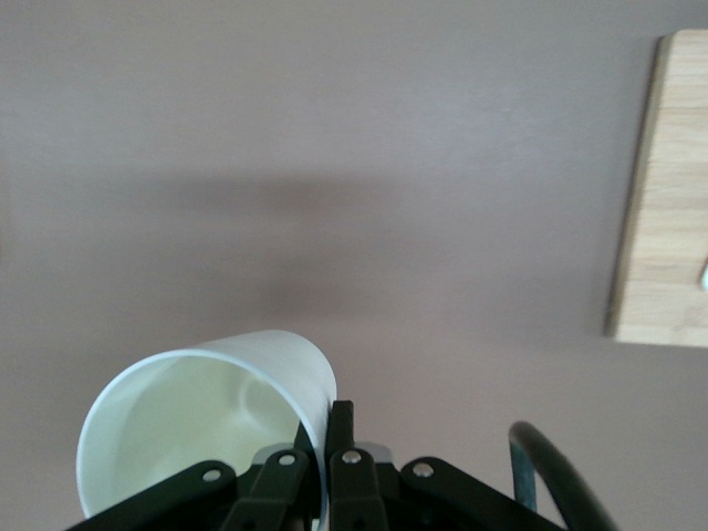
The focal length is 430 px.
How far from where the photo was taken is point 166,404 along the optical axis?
0.566 feet

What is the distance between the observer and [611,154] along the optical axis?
334 mm

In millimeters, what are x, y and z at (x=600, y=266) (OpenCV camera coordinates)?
(204, -1, 356)

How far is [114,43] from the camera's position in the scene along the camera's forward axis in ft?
1.114

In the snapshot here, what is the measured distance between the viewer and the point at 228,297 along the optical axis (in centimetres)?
38.4

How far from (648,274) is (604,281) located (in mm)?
32

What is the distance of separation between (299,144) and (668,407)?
0.399m

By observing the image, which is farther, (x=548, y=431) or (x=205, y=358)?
(x=548, y=431)

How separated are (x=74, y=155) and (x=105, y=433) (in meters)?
0.311

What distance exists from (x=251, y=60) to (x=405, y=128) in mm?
133

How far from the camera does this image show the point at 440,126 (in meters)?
0.338

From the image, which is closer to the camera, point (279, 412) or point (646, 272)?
point (279, 412)

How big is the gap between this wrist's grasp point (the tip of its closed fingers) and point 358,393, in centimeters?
24.2

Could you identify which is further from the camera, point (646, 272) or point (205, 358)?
point (646, 272)

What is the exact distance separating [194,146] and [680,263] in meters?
0.405

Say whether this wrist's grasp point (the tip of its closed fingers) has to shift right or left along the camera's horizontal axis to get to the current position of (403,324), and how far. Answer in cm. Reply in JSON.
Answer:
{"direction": "right", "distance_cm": 5.2}

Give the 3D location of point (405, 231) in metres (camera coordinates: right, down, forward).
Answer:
(0.041, -0.030, 0.360)

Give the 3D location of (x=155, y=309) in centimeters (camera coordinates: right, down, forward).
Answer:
(-18.5, 3.9, 39.2)

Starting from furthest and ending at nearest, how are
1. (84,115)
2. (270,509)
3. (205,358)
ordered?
(84,115)
(205,358)
(270,509)

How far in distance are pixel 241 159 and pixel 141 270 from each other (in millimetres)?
138

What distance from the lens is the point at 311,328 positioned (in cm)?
38.6

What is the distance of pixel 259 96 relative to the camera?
342 millimetres

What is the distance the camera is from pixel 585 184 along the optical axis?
0.341 m

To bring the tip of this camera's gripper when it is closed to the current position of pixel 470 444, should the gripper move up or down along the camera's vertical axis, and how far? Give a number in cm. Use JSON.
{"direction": "down", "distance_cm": 10.8}

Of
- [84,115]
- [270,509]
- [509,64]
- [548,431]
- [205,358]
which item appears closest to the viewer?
[270,509]

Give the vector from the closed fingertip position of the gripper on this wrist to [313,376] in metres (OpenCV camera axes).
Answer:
(-0.006, -0.017, 0.004)

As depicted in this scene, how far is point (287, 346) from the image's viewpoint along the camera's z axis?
0.586ft
